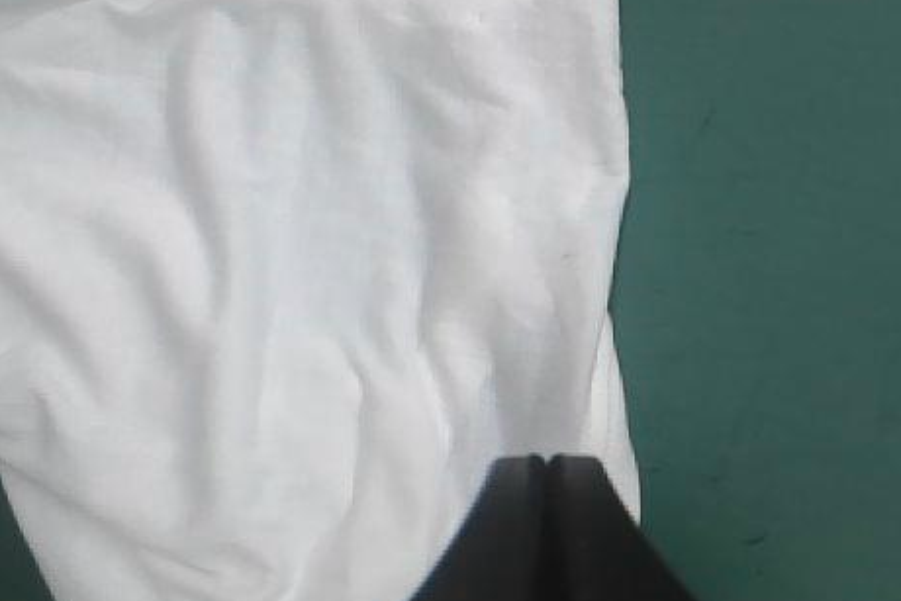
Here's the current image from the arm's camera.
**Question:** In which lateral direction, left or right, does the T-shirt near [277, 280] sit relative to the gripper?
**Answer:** Left!

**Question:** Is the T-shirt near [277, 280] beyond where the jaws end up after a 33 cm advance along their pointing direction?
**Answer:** No

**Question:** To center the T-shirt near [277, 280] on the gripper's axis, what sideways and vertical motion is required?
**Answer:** 9.2 cm to the left / 5.3 cm down

